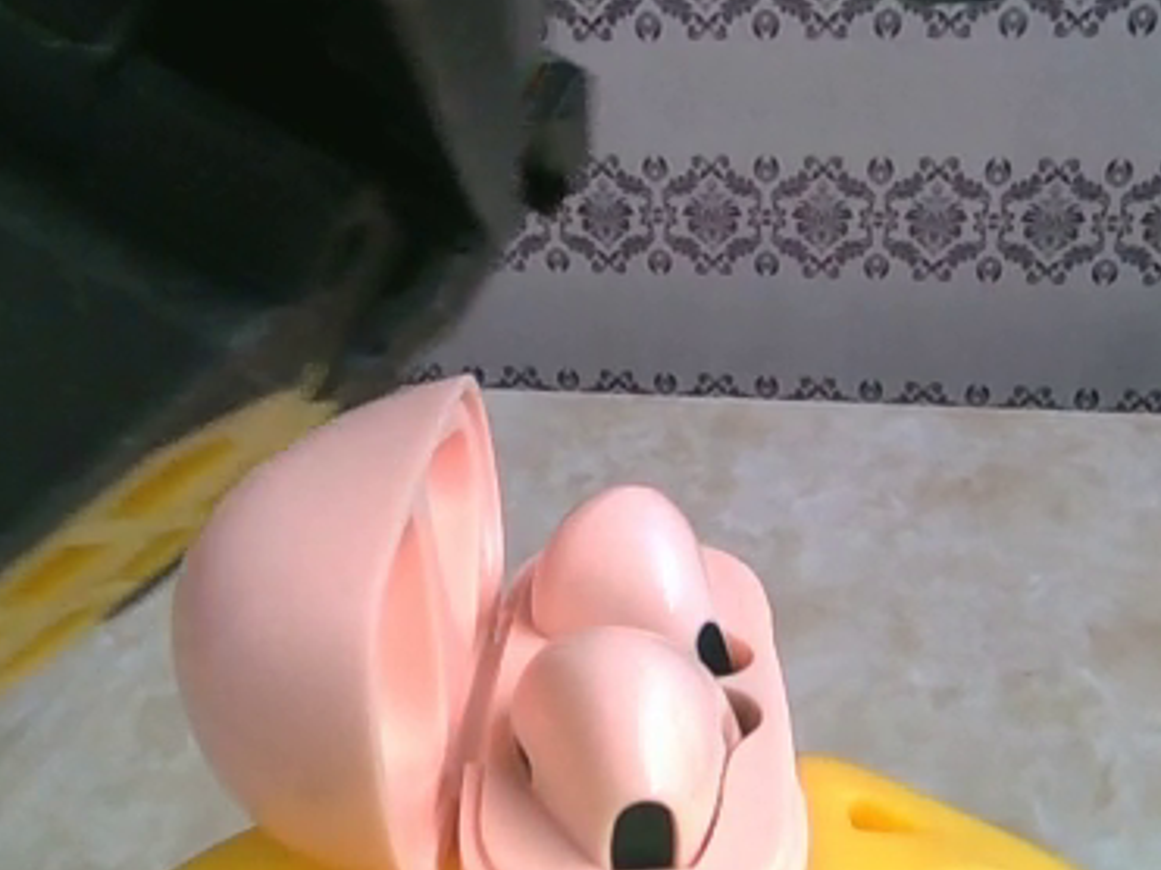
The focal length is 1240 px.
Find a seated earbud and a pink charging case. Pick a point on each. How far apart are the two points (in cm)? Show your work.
Seated earbud: at (621, 721), depth ~ 6.7 cm
Pink charging case: at (358, 643), depth ~ 6.3 cm
Offset in the image plane ~ 1.4 cm
Depth offset = 6.7 - 6.3 = 0.4 cm
Straight-line distance = sqrt(offset in the image plane**2 + depth offset**2) = sqrt(1.4**2 + 0.4**2) = 1.5 cm
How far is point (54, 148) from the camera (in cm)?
8.5
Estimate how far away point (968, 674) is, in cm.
46.7
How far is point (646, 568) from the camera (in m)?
0.08
